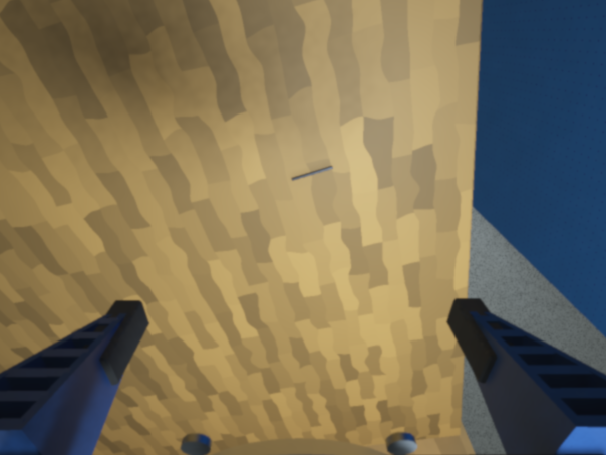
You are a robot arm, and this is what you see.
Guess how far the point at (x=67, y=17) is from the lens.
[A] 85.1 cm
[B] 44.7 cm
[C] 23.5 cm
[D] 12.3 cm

[C] 23.5 cm

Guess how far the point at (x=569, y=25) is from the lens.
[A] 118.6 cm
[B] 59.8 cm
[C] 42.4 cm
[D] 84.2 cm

[B] 59.8 cm

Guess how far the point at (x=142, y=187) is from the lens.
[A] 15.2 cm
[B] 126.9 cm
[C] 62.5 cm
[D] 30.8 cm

[D] 30.8 cm

